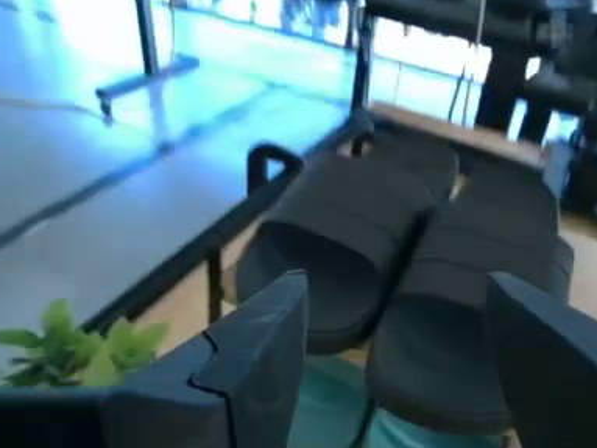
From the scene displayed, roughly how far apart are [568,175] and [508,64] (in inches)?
16.85

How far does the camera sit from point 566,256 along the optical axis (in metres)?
0.28

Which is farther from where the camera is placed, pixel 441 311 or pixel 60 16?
pixel 60 16

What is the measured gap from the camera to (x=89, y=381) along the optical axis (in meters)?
0.28

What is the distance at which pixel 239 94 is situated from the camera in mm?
3113

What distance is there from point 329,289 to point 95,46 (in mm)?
3740

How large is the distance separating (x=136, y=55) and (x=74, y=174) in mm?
1374

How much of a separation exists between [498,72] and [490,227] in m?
0.82

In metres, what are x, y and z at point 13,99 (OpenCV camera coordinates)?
(-1.559, -0.691, 2.929)

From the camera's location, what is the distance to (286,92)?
10.436 ft

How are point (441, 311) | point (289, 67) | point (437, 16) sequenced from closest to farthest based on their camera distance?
1. point (441, 311)
2. point (437, 16)
3. point (289, 67)

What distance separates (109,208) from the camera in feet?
7.26

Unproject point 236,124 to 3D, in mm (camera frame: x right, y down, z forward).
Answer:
(-337, -557, 2844)

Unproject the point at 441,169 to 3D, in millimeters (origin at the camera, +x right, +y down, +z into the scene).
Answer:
(106, -40, 360)

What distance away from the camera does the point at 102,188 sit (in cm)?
231.8

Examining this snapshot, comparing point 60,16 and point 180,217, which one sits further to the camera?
point 60,16

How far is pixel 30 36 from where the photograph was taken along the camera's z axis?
3612 mm

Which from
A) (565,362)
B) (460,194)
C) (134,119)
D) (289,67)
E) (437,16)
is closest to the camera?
(565,362)

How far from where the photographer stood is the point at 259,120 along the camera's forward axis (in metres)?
2.87

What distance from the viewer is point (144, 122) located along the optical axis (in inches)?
110.51

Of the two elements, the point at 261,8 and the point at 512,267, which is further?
the point at 261,8

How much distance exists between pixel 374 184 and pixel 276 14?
3.63 meters

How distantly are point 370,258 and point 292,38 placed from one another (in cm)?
372.8
